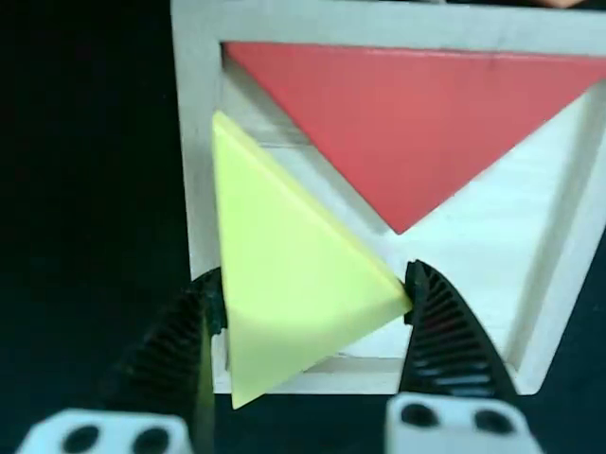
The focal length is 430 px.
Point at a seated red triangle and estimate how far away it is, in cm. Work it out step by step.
Pixel: (408, 114)
Endpoints: (408, 227), (415, 50)
Apparent size = √((415 − 408)² + (227 − 50)²) = 177 px
Real size ≈ 5.5 cm
Depth = focal length × real size / apparent size = 430 × 5.5 / 177 = 13.4 cm
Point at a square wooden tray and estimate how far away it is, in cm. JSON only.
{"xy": [195, 143], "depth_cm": 13.0}
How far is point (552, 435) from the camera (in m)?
0.200
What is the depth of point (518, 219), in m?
0.150
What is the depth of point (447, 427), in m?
0.073
